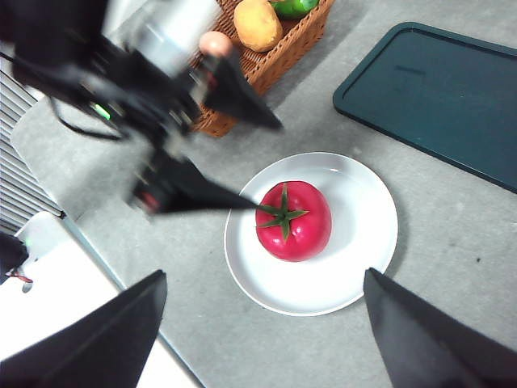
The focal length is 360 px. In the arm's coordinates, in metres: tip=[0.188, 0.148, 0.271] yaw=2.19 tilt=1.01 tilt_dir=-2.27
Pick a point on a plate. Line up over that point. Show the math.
Plate: at (317, 286)
Spot straight below the gripper: (365, 378)
Offset right in the image ~ -0.035 m
Offset up in the image ~ 0.082 m
Image right, in the arm's axes = (cos(yaw), sin(yaw)) = (cos(2.19), sin(2.19)) = (-0.580, 0.814)
Image up, in the arm's axes = (-sin(yaw), cos(yaw)) = (-0.814, -0.580)
Move = offset right * image right + offset up * image up = -0.035 * (-0.580, 0.814) + 0.082 * (-0.814, -0.580) = (-0.046, -0.076) m
New position = tip + move = (0.188, 0.148) + (-0.046, -0.076) = (0.142, 0.072) m
Length of the move = sqrt((-0.046)**2 + (-0.076)**2) = 0.089 m
Lined up before moving (within 0.02 m)? 0.089 >= 0.02, so no
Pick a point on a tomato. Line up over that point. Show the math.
Tomato: at (293, 218)
Spot straight below the gripper: (365, 378)
Offset right in the image ~ -0.038 m
Offset up in the image ~ 0.127 m
Image right, in the arm's axes = (cos(yaw), sin(yaw)) = (cos(2.19), sin(2.19)) = (-0.580, 0.814)
Image up, in the arm's axes = (-sin(yaw), cos(yaw)) = (-0.814, -0.580)
Move = offset right * image right + offset up * image up = -0.038 * (-0.580, 0.814) + 0.127 * (-0.814, -0.580) = (-0.081, -0.105) m
New position = tip + move = (0.188, 0.148) + (-0.081, -0.105) = (0.107, 0.043) m
Length of the move = sqrt((-0.081)**2 + (-0.105)**2) = 0.133 m
Lined up before moving (within 0.02 m)? 0.133 >= 0.02, so no
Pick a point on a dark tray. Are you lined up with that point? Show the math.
Dark tray: at (433, 88)
Spot straight below the gripper: (365, 378)
Offset right in the image ~ 0.123 m
Offset up in the image ~ 0.299 m
Image right, in the arm's axes = (cos(yaw), sin(yaw)) = (cos(2.19), sin(2.19)) = (-0.580, 0.814)
Image up, in the arm's axes = (-sin(yaw), cos(yaw)) = (-0.814, -0.580)
Move = offset right * image right + offset up * image up = 0.123 * (-0.580, 0.814) + 0.299 * (-0.814, -0.580) = (-0.315, -0.073) m
New position = tip + move = (0.188, 0.148) + (-0.315, -0.073) = (-0.127, 0.075) m
Length of the move = sqrt((-0.315)**2 + (-0.073)**2) = 0.323 m
Lined up (within 0.02 m)? 0.323 >= 0.02, so no
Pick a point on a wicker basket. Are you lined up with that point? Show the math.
Wicker basket: at (262, 68)
Spot straight below the gripper: (365, 378)
Offset right in the image ~ -0.067 m
Offset up in the image ~ 0.341 m
Image right, in the arm's axes = (cos(yaw), sin(yaw)) = (cos(2.19), sin(2.19)) = (-0.580, 0.814)
Image up, in the arm's axes = (-sin(yaw), cos(yaw)) = (-0.814, -0.580)
Move = offset right * image right + offset up * image up = -0.067 * (-0.580, 0.814) + 0.341 * (-0.814, -0.580) = (-0.239, -0.252) m
New position = tip + move = (0.188, 0.148) + (-0.239, -0.252) = (-0.051, -0.104) m
Length of the move = sqrt((-0.239)**2 + (-0.252)**2) = 0.347 m
Lined up (within 0.02 m)? 0.347 >= 0.02, so no
